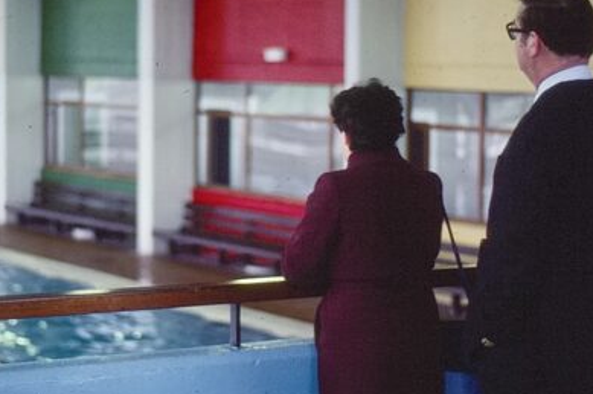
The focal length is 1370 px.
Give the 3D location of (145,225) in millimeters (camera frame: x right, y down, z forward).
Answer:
(-1692, 317, 15291)

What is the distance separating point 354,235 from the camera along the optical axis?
10.7ft

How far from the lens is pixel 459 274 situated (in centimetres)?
375

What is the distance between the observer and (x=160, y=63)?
14947mm

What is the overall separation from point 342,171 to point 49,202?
580 inches

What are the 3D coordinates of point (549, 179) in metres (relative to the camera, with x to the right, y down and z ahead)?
(0.51, -0.04, 2.78)

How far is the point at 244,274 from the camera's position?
550 inches

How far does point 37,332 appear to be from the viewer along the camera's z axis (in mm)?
11196

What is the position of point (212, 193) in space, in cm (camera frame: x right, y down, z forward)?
(-93, -4, 1513)

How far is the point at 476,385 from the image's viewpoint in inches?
157

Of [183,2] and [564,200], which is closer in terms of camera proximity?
[564,200]

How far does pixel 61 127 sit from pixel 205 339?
7519mm

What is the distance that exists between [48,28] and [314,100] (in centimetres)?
523

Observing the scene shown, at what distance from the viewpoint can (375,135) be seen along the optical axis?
10.9 ft

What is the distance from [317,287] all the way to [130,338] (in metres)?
8.04

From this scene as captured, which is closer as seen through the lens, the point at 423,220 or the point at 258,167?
the point at 423,220

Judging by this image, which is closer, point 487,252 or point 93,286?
point 487,252

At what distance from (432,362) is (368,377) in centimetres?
18

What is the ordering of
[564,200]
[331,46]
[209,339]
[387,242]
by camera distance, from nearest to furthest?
[564,200] → [387,242] → [209,339] → [331,46]

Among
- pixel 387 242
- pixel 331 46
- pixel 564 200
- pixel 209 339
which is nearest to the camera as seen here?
pixel 564 200

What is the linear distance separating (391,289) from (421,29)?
918 cm

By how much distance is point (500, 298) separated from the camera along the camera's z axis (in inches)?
110

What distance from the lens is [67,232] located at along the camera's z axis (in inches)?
659
